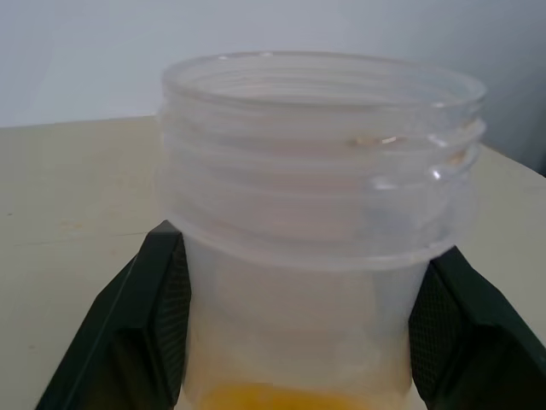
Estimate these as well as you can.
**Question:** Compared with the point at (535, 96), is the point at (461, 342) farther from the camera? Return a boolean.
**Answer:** false

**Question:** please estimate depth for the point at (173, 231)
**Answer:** That's 7.3cm.

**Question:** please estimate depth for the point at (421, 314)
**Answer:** The depth is 7.0cm.

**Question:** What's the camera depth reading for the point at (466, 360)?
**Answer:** 6.2cm, roughly.

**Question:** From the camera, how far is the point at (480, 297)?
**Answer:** Roughly 6.3cm from the viewpoint.

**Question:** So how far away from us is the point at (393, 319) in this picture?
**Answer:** 7.0cm.

